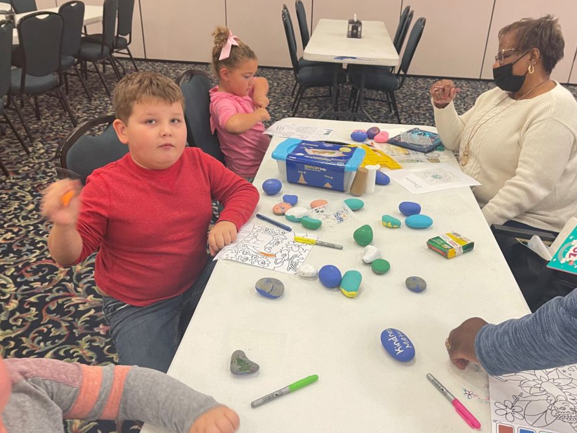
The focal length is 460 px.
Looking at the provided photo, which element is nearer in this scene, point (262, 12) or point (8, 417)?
point (8, 417)

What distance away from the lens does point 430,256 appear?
47.5 inches

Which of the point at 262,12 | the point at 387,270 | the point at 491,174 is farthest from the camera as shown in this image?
the point at 262,12

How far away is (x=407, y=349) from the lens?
89 centimetres

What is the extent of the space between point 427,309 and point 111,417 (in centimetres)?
67

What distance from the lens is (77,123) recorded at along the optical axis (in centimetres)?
435

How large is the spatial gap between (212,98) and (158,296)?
1.00 m

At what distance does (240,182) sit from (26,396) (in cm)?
83

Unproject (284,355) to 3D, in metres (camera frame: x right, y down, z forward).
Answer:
(-0.01, 0.27, 0.91)

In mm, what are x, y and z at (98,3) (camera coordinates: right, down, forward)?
(-2481, -2789, 6168)

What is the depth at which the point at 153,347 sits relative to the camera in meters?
1.28

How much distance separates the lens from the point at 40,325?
6.79 feet

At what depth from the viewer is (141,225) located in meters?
1.28

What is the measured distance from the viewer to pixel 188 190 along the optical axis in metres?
1.35

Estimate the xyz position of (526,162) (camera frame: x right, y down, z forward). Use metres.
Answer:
(0.84, -0.19, 1.60)

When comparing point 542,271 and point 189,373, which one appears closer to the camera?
point 189,373

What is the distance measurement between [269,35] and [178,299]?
17.5ft

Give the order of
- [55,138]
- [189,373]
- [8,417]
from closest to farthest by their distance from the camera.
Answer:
1. [8,417]
2. [189,373]
3. [55,138]

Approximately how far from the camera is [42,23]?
3617 millimetres

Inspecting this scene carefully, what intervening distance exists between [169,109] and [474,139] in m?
1.21

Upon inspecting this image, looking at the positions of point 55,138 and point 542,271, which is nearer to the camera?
point 542,271

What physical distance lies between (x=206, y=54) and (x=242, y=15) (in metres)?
0.70

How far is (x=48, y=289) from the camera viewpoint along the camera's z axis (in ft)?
7.51
